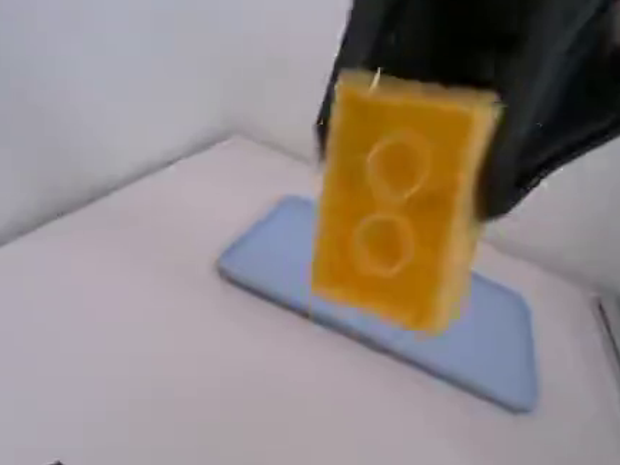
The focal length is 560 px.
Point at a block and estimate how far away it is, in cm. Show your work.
Pixel: (372, 129)
Opposite edges: (323, 189), (476, 216)
Size in pixels = √((476 - 323)² + (216 - 189)²) = 155 px
Real size ≈ 3.1 cm
Distance from the camera = focal length × real size / size in pixels = 560 × 3.1 / 155 = 11.2 cm
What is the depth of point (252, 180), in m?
0.842
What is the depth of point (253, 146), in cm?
96.3
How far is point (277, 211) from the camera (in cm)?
77.6
